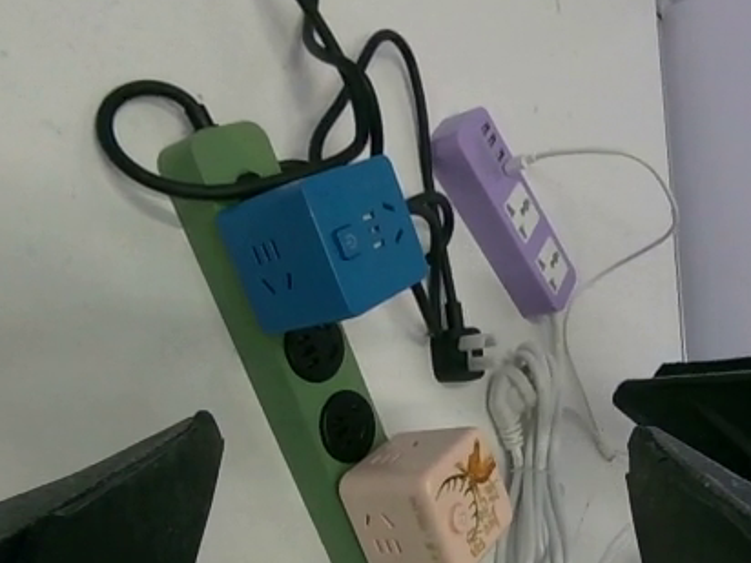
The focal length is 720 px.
Sliding the pale pink cube adapter toward the green power strip? Push it right or left, as the camera sees it?
left
Suppose a bug flipped the camera feed horizontally. Would the pale pink cube adapter then show up to the left or right of the green power strip?
left
